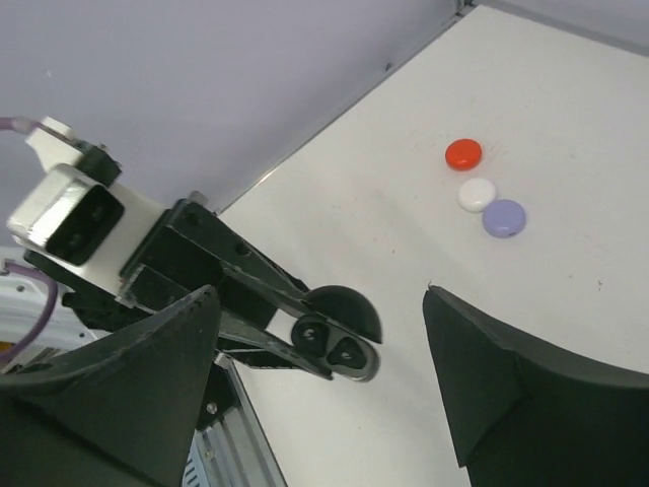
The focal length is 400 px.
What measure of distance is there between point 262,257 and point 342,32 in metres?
0.615

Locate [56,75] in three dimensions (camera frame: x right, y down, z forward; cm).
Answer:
(-37.2, -23.5, 53.8)

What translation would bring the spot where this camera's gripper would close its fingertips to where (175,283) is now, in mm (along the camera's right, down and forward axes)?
(-82, 3, 68)

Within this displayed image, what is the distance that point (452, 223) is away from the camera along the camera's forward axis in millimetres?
522

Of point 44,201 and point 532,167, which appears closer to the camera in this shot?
point 44,201

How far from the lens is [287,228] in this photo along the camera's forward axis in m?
0.635

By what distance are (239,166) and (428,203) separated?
40.2 cm

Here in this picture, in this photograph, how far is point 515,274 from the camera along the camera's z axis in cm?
45.7

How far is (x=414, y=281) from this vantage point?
50.5 centimetres

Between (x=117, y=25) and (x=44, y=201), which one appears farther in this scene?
(x=117, y=25)

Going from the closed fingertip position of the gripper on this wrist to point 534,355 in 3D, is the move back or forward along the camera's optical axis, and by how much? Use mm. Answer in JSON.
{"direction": "back", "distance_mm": 67}

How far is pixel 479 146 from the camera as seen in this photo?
54.0cm

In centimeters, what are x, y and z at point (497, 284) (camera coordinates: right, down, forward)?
(20.1, 4.5, 46.0)

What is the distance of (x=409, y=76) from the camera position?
0.694 meters

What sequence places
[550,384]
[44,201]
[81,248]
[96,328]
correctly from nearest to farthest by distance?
[550,384]
[44,201]
[81,248]
[96,328]

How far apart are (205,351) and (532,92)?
61.4 centimetres

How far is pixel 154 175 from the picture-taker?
0.704 metres

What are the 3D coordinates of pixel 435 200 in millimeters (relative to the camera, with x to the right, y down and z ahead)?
(152, -64, 549)

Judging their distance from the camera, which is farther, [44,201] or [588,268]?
[588,268]

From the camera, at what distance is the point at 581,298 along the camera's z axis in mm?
417

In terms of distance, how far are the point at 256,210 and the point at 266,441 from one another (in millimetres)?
368

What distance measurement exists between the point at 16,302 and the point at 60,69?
368mm

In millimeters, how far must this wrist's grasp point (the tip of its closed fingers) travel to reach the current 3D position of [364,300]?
49

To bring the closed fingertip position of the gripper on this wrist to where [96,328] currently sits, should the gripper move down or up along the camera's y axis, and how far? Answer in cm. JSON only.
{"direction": "down", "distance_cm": 5.6}

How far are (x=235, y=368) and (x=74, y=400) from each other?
515 millimetres

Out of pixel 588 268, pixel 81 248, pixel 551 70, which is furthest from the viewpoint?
pixel 551 70

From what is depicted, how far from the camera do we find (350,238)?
0.577 m
